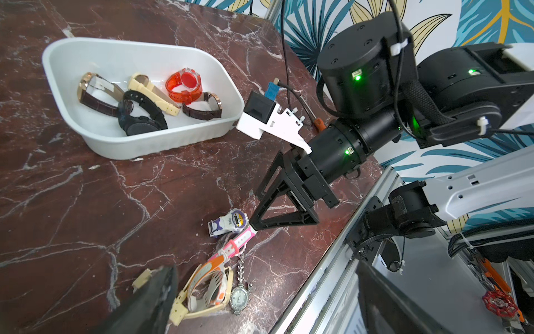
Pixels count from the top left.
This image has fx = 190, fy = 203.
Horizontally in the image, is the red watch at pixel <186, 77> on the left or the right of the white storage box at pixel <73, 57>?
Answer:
right
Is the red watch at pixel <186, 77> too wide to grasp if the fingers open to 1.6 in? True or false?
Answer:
True.
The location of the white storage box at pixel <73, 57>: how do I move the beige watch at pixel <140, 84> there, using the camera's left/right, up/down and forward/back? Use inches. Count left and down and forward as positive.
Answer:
(+2.4, -0.6, -1.8)
